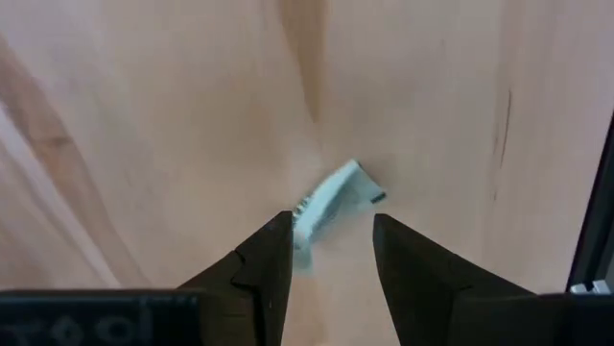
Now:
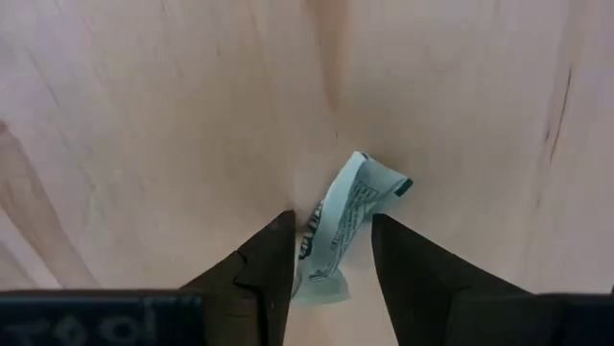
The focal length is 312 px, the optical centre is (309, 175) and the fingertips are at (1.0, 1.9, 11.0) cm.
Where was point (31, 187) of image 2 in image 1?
[85, 185]
